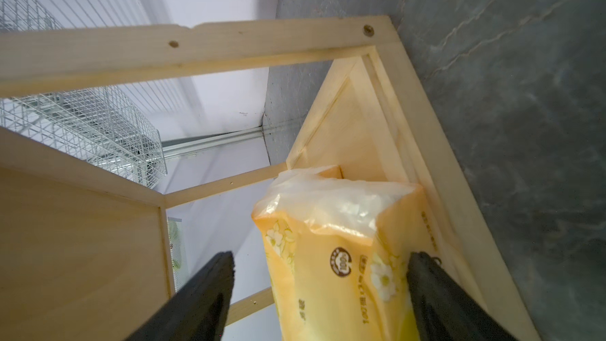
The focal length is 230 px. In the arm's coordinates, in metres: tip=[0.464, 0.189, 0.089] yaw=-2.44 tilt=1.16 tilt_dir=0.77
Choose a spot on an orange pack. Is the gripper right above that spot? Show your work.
Orange pack: at (343, 274)
Spot straight below the gripper: (343, 257)
Error right in the image ≈ 0.003 m
Error up in the image ≈ -0.008 m
Image right, in the arm's axes = (cos(yaw), sin(yaw)) = (cos(-2.44), sin(-2.44)) = (-0.764, -0.645)
Image up, in the arm's axes = (-sin(yaw), cos(yaw)) = (0.645, -0.764)
Move = error right × image right + error up × image up = 0.003 × (-0.764, -0.645) + (-0.008) × (0.645, -0.764) = (-0.007, 0.004) m
Target = tip + move = (0.464, 0.189) + (-0.007, 0.004) = (0.457, 0.193) m
Length of the move = √((-0.007)² + 0.004²) = 0.008 m
Lined up (within 0.02 m)? 0.008 < 0.02, so yes
